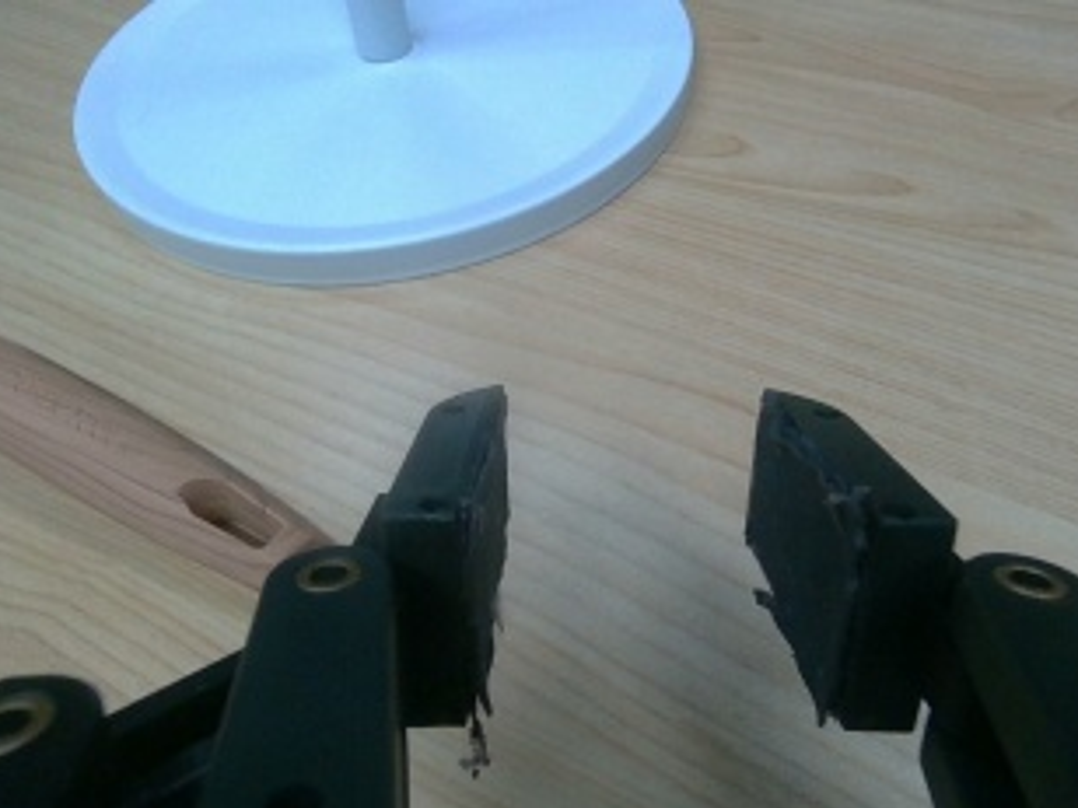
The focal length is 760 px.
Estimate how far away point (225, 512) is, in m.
0.155
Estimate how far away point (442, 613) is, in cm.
7.7
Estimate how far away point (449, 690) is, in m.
0.080
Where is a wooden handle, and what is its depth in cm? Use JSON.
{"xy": [43, 414], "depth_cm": 16.5}
